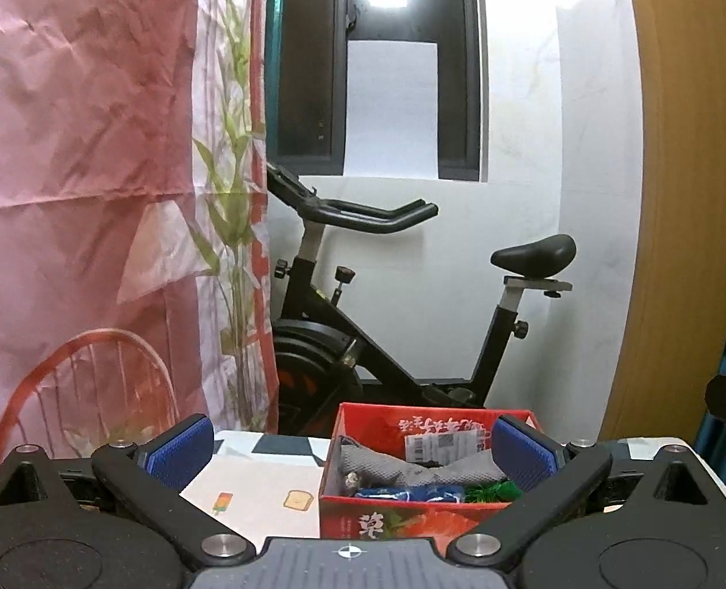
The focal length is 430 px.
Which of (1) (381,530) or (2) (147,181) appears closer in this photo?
(1) (381,530)

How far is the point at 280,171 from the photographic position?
120.7cm

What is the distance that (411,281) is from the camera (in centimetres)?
146.2

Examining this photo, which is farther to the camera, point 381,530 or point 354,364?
point 354,364

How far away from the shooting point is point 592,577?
1.78 inches

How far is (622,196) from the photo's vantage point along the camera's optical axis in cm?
92.4

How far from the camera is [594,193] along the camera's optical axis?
3.596ft

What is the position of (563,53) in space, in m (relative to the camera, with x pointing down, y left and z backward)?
(-0.837, -0.693, -1.204)

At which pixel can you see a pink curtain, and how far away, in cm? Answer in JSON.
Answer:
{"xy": [41, 157], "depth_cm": 30.3}

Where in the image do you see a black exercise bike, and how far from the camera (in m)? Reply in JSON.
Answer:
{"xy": [386, 370], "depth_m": 1.241}

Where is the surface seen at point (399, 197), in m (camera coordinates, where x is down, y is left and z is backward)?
(-0.324, -0.120, -1.411)

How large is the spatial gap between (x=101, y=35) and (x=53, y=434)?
0.428m

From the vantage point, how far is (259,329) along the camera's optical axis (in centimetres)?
101.2

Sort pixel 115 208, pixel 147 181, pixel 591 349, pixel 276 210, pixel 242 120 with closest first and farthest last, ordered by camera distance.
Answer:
pixel 115 208 → pixel 147 181 → pixel 242 120 → pixel 591 349 → pixel 276 210

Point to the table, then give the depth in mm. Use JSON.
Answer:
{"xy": [266, 480], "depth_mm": 645}

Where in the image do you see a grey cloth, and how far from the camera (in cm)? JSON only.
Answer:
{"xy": [405, 472], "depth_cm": 54.6}

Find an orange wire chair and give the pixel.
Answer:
(88, 388)

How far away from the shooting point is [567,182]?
129.2 cm

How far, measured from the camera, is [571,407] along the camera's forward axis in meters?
1.192

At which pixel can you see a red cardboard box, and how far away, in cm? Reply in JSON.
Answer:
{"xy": [393, 521], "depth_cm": 43.9}

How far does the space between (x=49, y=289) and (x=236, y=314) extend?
0.535 meters

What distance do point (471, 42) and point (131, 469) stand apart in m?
1.689

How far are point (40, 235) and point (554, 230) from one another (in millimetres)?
1454
